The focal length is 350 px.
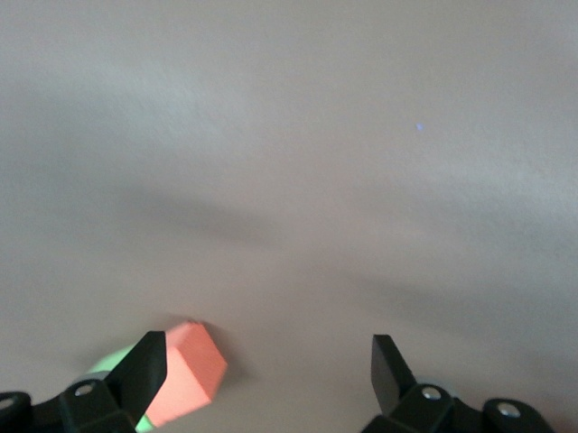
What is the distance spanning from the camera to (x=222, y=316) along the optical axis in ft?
1.166

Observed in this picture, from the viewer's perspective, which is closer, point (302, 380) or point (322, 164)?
point (322, 164)

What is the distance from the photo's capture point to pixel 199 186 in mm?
332

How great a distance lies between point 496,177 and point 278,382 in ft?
0.947

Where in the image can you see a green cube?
(113, 365)

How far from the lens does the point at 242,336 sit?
35.8 cm

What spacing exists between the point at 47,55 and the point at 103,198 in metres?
0.140

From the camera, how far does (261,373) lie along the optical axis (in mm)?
363

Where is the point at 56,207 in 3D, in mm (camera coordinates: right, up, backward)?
(-238, 13, -351)

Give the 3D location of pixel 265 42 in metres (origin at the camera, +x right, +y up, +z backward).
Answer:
(-0.023, 0.155, -0.303)

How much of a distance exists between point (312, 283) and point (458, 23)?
10.14 inches

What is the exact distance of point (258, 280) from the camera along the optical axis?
0.344 m

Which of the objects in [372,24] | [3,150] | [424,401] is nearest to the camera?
[424,401]

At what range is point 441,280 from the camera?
32.7 cm

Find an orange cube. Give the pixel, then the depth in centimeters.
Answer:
[191, 372], 30.5 centimeters

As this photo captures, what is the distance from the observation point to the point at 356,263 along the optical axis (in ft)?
1.088

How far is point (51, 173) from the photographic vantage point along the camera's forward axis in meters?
0.344

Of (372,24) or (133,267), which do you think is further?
(133,267)
